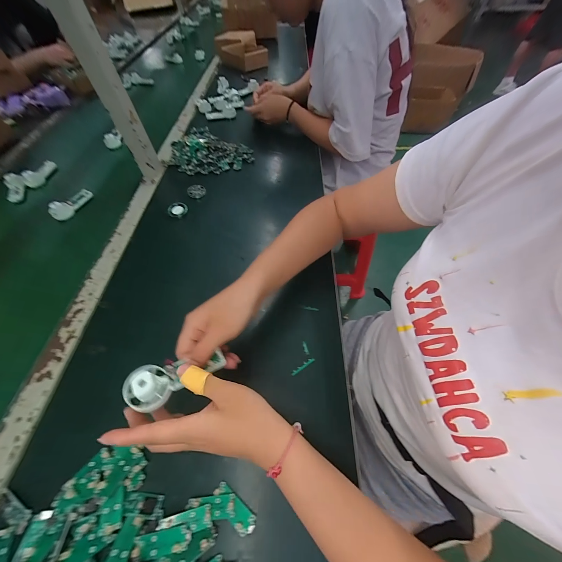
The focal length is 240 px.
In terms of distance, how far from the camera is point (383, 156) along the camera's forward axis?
673mm

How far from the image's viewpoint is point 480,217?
0.622 ft

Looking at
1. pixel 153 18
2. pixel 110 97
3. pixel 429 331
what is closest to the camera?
pixel 429 331

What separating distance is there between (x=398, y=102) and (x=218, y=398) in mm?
719

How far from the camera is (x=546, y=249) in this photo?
0.148 meters

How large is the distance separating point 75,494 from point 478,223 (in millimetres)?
474

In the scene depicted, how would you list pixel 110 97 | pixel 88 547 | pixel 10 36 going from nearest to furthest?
pixel 88 547 < pixel 110 97 < pixel 10 36

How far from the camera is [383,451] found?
366mm

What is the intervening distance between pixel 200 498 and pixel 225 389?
0.145 meters

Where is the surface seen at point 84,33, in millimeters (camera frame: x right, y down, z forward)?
(-313, -394, 377)

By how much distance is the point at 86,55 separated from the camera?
1.302 feet

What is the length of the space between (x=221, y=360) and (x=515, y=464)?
236 millimetres

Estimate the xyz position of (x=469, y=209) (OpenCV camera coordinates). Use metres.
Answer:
(0.158, -0.060, 0.199)

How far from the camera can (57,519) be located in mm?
242

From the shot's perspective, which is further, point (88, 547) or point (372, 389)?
point (372, 389)

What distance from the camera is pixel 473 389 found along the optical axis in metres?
0.173

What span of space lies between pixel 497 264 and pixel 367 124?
21.54 inches

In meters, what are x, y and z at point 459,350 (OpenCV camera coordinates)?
(0.141, 0.055, 0.187)

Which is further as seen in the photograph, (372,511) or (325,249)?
(325,249)

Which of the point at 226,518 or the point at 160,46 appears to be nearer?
the point at 226,518

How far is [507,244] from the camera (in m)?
0.168

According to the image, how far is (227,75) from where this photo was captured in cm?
90.2

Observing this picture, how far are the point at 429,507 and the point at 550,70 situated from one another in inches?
20.44
